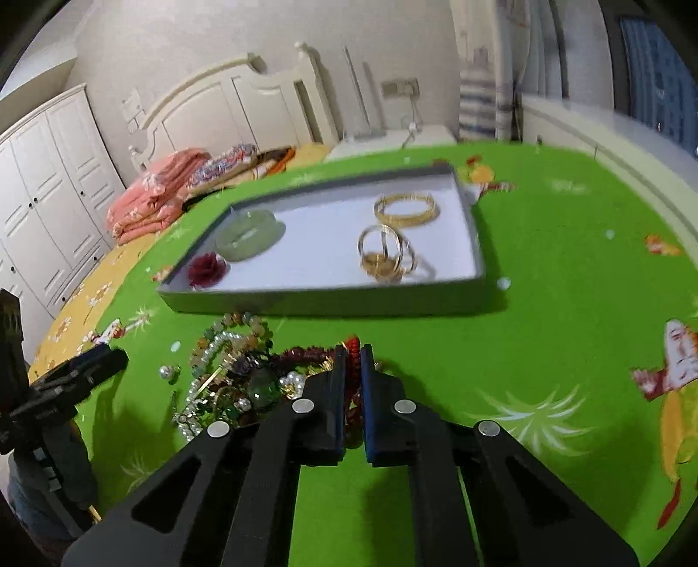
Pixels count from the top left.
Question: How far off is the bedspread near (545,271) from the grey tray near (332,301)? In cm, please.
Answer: Just about 15.6 cm.

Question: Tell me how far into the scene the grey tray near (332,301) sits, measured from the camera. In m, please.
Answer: About 0.170 m from the camera.

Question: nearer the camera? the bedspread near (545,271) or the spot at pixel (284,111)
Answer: It's the bedspread near (545,271).

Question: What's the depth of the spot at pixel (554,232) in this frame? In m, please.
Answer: It's about 0.182 m away.

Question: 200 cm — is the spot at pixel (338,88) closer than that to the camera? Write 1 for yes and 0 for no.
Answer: 1

